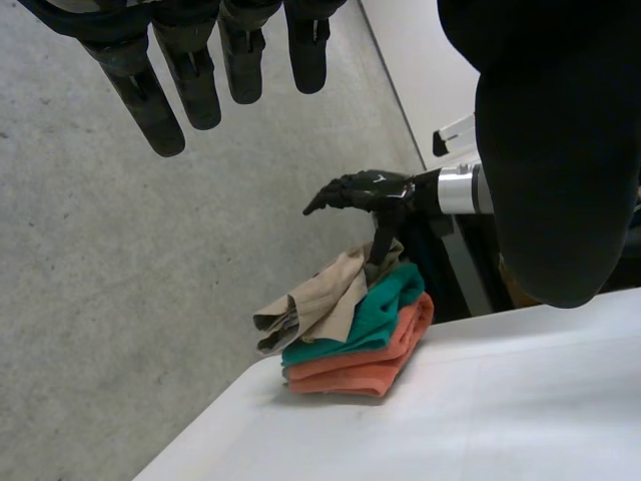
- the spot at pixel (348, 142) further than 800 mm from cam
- Yes
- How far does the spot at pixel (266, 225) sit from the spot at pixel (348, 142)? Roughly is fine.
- It's about 800 mm.
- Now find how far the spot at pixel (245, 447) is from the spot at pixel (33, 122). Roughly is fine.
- Approximately 651 mm.
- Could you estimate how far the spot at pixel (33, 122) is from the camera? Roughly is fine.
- 677 mm or so.
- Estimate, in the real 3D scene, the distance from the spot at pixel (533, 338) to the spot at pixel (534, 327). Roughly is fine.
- That's roughly 31 mm.
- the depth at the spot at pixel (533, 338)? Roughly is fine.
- Somewhere near 539 mm.
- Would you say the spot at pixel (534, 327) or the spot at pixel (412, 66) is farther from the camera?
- The farther one is the spot at pixel (412, 66).
